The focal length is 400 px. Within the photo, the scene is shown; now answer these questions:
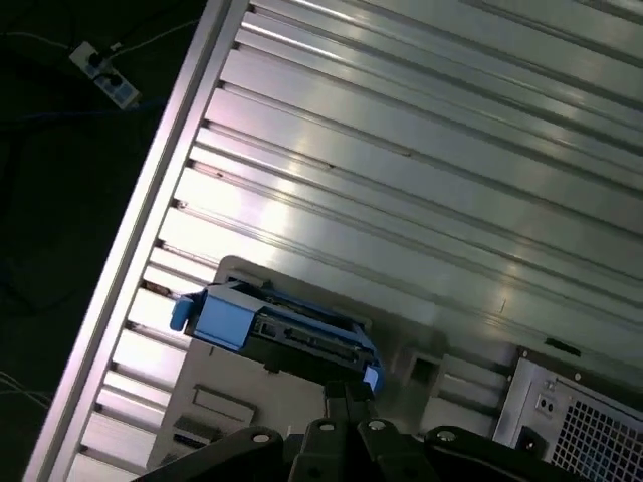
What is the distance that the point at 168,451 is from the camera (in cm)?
35.0

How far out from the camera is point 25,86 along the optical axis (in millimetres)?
1198

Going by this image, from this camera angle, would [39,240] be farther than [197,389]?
Yes

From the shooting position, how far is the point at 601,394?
26.1 centimetres

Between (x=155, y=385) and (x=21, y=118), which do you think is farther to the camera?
(x=21, y=118)

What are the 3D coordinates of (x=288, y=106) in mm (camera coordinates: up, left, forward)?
(132, 29, 379)

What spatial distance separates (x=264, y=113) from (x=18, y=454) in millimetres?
1401

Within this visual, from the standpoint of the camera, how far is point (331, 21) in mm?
381

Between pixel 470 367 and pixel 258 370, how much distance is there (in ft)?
0.634

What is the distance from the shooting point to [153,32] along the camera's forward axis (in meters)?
1.219

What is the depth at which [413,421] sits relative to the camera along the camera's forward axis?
35.8cm

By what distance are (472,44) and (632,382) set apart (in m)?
0.352

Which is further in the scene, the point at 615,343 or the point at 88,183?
the point at 88,183

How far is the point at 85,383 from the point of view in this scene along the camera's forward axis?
1.190ft

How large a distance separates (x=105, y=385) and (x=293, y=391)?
17.5 cm

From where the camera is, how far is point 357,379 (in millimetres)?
210

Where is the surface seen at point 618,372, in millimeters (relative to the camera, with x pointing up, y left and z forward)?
(-118, -280, 369)
